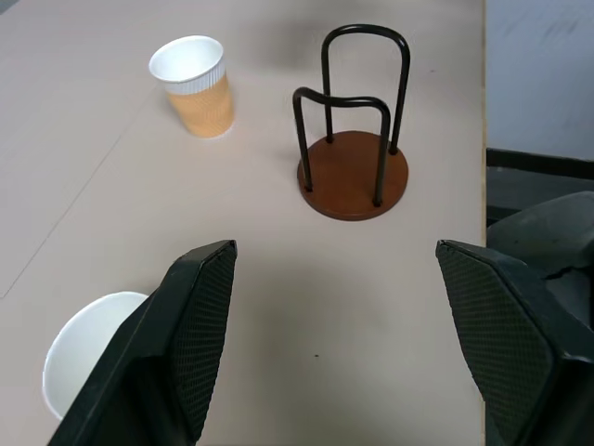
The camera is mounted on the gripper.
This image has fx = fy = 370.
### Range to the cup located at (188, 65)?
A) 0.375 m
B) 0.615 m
A

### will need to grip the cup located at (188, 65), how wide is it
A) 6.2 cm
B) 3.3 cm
A

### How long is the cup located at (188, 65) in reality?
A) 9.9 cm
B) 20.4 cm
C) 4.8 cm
A

